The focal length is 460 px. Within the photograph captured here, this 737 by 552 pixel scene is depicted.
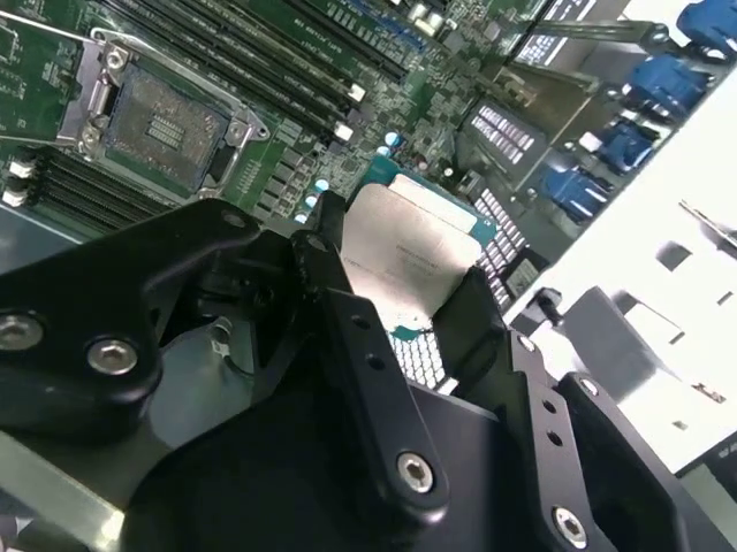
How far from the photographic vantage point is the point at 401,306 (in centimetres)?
14.8

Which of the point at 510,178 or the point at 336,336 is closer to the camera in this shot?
the point at 336,336

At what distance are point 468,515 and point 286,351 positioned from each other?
0.048 m

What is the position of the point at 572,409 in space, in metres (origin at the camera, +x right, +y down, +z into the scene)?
(0.049, 0.032, 0.107)

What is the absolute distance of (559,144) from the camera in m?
0.161

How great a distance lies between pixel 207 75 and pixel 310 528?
250mm

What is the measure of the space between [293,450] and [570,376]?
7.6 cm

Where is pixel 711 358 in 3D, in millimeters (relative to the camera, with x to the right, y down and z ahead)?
(289, 71, 378)

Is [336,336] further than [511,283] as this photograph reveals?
No

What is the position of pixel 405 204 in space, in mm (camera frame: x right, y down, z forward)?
(11, -20, 132)

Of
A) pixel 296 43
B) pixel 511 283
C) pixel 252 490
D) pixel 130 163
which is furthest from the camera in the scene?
pixel 130 163

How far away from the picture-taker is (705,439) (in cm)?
42.6

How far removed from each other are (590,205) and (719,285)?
0.249 m

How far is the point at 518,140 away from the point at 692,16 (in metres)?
0.066

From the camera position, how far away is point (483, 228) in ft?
0.454

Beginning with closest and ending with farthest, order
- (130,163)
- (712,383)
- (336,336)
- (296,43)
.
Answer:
(336,336) → (296,43) → (130,163) → (712,383)

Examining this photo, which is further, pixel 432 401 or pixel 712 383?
pixel 712 383

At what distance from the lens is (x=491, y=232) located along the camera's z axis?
0.457 ft

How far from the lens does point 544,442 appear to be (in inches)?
3.18

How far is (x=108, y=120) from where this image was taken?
0.845 feet

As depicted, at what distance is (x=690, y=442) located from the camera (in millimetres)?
427

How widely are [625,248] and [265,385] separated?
0.110 meters

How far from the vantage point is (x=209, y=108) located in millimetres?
255
